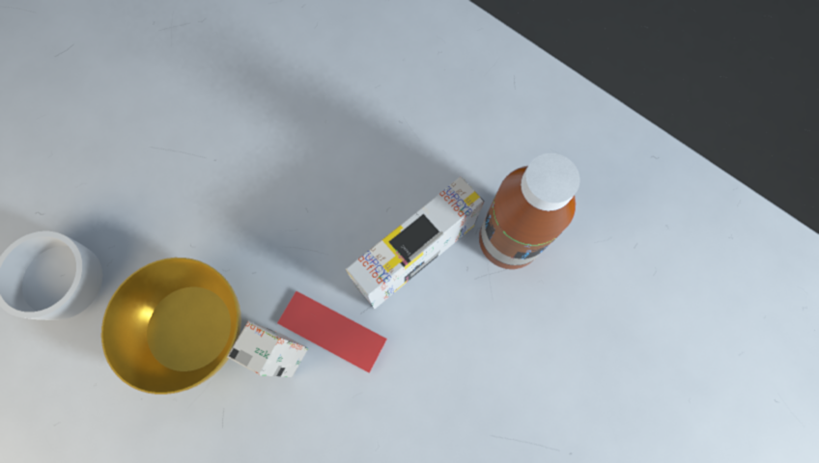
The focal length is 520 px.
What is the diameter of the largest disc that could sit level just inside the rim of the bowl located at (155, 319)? roughly 9.0 cm
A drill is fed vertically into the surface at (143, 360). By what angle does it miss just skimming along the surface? roughly 37°
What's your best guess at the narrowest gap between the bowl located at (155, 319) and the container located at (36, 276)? roughly 3.3 cm
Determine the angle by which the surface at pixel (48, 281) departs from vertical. roughly 90°
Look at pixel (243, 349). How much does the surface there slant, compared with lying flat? roughly 0°
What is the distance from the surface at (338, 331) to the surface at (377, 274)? roughly 7.4 cm
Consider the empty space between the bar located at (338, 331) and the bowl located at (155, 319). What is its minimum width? roughly 2.8 cm
